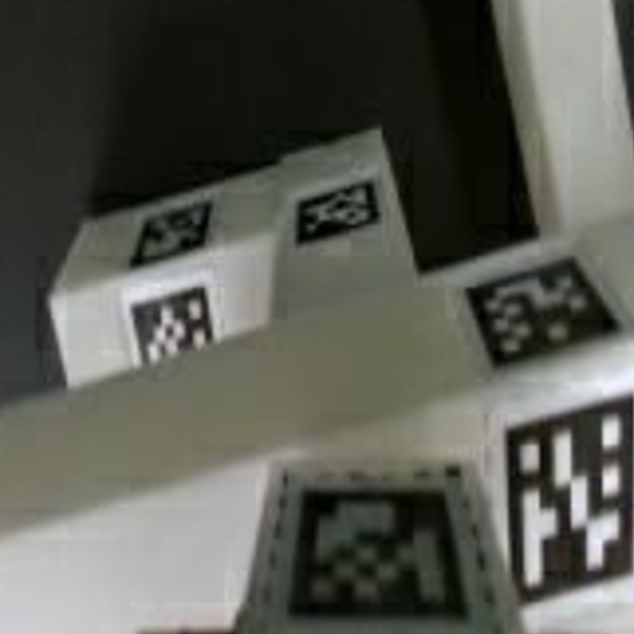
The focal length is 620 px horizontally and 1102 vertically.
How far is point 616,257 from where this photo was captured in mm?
112

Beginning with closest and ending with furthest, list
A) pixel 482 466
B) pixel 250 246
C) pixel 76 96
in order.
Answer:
pixel 482 466, pixel 250 246, pixel 76 96

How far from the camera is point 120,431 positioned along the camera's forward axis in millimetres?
108

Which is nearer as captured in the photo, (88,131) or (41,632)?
(41,632)

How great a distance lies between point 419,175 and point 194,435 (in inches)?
4.25

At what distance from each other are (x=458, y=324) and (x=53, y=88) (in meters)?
0.131

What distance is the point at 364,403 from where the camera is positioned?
0.100m

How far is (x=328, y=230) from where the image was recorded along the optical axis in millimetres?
154

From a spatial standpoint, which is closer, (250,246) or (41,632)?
(41,632)

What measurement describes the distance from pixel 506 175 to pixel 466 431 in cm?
10.6

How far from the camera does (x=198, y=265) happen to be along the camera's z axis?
163 mm

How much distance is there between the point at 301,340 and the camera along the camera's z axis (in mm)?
114

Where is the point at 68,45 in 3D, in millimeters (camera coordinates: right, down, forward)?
(-71, -44, 180)

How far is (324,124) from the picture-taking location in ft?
0.614

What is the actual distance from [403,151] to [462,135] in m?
0.018

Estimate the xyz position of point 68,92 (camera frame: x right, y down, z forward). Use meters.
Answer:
(-0.072, -0.037, 0.183)

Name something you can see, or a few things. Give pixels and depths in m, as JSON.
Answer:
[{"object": "long bar", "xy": [557, 68], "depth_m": 0.155}]

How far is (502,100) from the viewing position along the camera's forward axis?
0.615 feet
